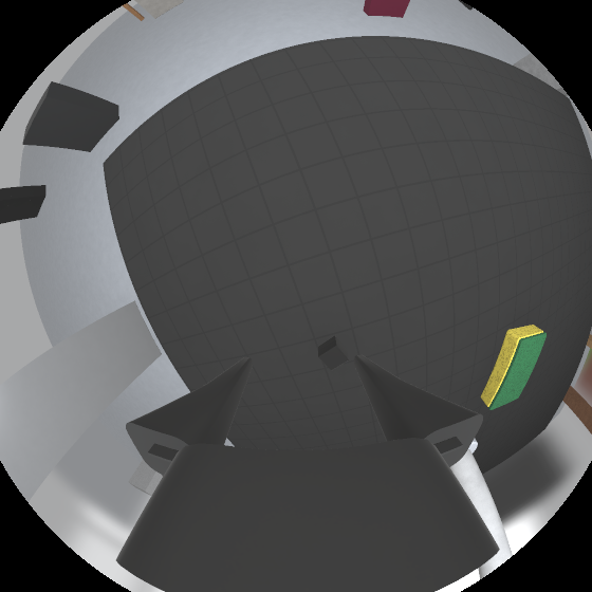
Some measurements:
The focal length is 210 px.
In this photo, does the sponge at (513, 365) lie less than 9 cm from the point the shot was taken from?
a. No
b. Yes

a.

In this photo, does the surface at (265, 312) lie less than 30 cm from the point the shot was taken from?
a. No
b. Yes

b.

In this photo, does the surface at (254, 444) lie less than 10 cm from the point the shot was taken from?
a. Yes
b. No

b.

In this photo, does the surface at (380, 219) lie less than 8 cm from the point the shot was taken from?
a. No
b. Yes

a.

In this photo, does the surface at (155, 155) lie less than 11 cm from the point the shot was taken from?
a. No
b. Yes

a.

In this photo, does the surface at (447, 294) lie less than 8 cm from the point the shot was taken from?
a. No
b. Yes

a.

